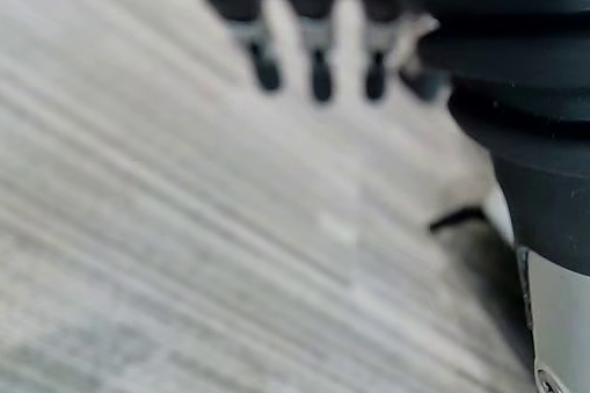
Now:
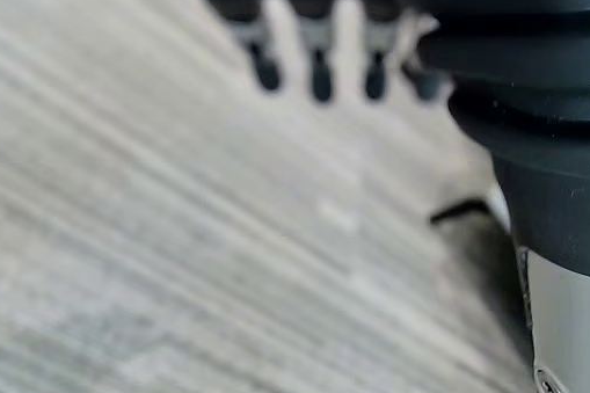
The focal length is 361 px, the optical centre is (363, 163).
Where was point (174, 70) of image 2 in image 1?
[175, 90]
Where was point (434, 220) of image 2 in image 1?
[432, 229]
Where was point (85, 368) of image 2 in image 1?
[96, 390]
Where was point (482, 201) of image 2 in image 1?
[480, 208]
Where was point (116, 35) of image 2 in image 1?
[118, 58]
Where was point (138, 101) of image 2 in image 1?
[141, 123]
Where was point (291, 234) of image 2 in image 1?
[292, 249]
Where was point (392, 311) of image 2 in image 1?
[392, 321]
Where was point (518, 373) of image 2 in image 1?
[518, 378]
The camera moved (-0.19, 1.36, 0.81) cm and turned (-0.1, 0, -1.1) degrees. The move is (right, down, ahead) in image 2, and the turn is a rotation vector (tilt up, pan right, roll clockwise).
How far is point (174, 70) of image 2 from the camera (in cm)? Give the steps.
Match in image 1: (175, 90)
Lens distortion: small
Without the rotation = (175, 90) rotated by (0.1, 0, 1.1) degrees = (176, 86)
Disparity in y = 86 - 70 = 16 px
Pixels from centre = 86 - 163 = -77 px
Depth = (focal length * move down - pixels from centre * move ahead) / disparity = (361 * 1.36 - (-77) * 0.81) / 16 = (490.96 - (-62.37)) / 16 = 553.33 / 16 = 34.6 cm
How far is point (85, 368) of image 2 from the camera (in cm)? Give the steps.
Match in image 1: (96, 390)
Lens distortion: small
Without the rotation = (96, 390) rotated by (0.1, 0, 1.1) degrees = (92, 384)
Disparity in y = 384 - 368 = 16 px
Pixels from centre = 384 - 163 = 221 px
Depth = (focal length * move down - pixels from centre * move ahead) / disparity = (361 * 1.36 - 221 * 0.81) / 16 = (490.96 - 179.01) / 16 = 311.95 / 16 = 19.5 cm
